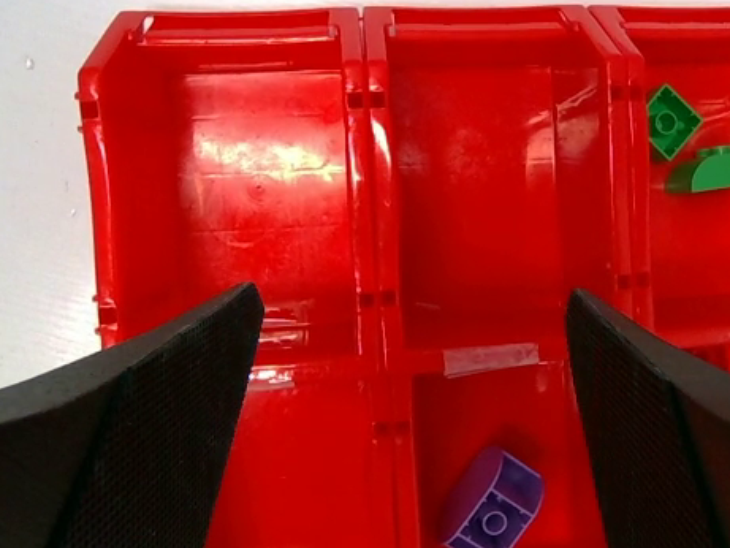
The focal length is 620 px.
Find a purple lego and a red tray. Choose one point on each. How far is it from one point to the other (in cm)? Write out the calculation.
Purple lego: pixel (494, 502), depth: about 33.8 cm
Red tray: pixel (414, 175), depth: about 35.5 cm
Difference in the image plane: about 18.6 cm
Depth difference = 35.5 - 33.8 = 1.7 cm
Distance = sqrt(difference in the image plane^2 + depth difference^2) = sqrt(18.6^2 + 1.7^2) = 18.7 cm
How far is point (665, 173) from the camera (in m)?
0.37
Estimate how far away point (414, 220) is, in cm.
35.7
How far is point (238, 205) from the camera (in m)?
0.35
